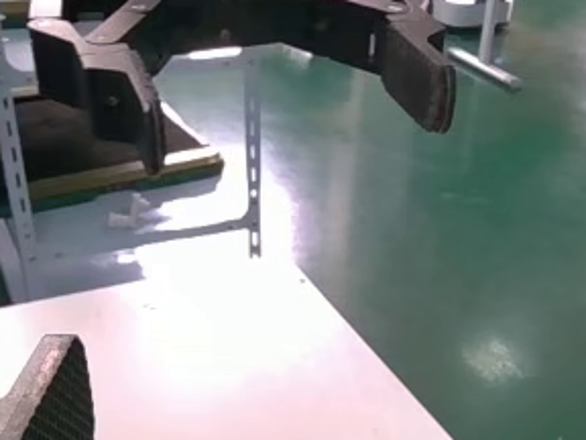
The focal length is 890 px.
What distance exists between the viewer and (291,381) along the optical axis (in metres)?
0.964

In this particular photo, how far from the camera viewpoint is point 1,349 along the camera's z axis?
1005mm

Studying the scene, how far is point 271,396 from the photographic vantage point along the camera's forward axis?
3.088 feet

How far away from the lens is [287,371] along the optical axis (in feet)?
3.210

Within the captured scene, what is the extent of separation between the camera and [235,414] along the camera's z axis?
91.5cm
